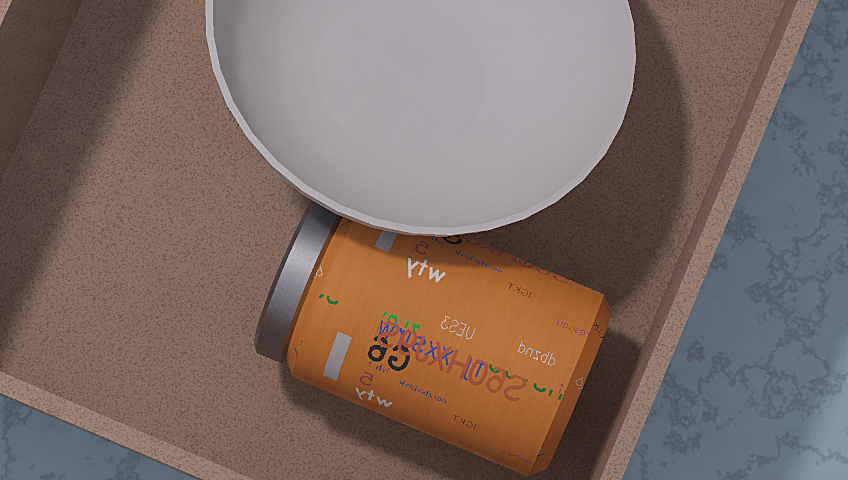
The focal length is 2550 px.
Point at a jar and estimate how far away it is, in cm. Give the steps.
Position in the image: (435, 334)
Edge pixels: (280, 265), (580, 391)
Span in the image = √((580 − 280)² + (391 − 265)²) = 325 px
Real span ≈ 13.1 cm
Distance = focal length × real span / span in the image = 2550 × 13.1 / 325 = 102.8 cm
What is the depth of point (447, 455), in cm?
109.5
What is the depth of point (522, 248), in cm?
110.7
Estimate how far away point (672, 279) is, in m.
1.080
